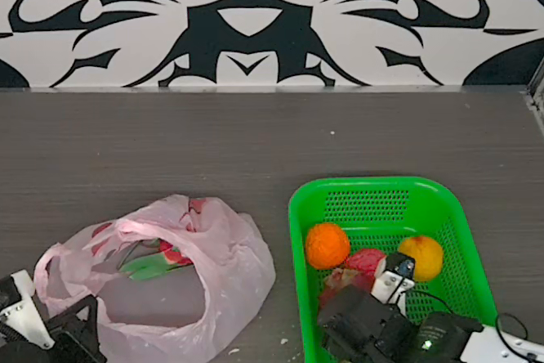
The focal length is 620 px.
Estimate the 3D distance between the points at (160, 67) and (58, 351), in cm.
69.9
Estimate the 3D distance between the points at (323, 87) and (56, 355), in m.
0.823
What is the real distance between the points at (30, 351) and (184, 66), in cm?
76.0
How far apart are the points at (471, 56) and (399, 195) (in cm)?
40.8
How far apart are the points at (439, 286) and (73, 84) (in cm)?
79.2
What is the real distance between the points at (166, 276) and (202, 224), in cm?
14.5
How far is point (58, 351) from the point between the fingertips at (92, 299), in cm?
11.0
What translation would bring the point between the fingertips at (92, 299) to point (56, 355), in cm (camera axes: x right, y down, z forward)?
-1.6, 3.5, -10.8
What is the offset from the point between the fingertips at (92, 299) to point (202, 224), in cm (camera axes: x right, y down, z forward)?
13.4, -8.4, 9.3
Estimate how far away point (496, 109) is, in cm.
124.2
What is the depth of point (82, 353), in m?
0.674
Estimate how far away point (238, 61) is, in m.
1.249
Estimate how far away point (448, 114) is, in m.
1.269
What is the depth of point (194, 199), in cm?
96.1
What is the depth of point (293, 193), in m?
0.966
